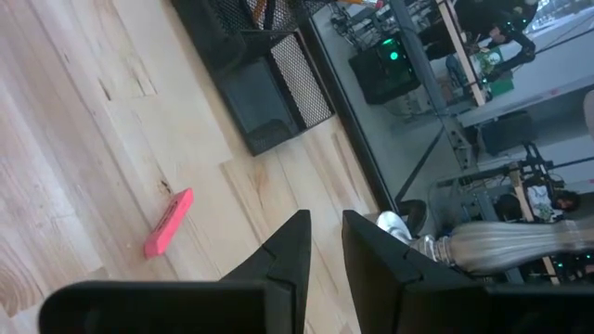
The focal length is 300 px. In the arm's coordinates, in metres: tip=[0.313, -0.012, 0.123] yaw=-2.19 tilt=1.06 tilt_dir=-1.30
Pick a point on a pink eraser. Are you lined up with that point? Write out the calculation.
Pink eraser: at (158, 241)
Where the gripper would land, going straight down: (165, 248)
Error right in the image: about -0.005 m
Error up in the image: about 0.004 m
Image right, in the arm's axes = (cos(yaw), sin(yaw)) = (cos(-2.19), sin(-2.19)) = (-0.580, -0.814)
Image up, in the arm's axes = (-sin(yaw), cos(yaw)) = (0.814, -0.580)
Move = error right * image right + error up * image up = -0.005 * (-0.580, -0.814) + 0.004 * (0.814, -0.580) = (0.006, 0.002) m
New position = tip + move = (0.313, -0.012) + (0.006, 0.002) = (0.319, -0.010) m
Distance to move = sqrt(0.006^2 + 0.002^2) = 0.006 m
Lined up (within 0.02 m)? 0.006 < 0.02, so yes
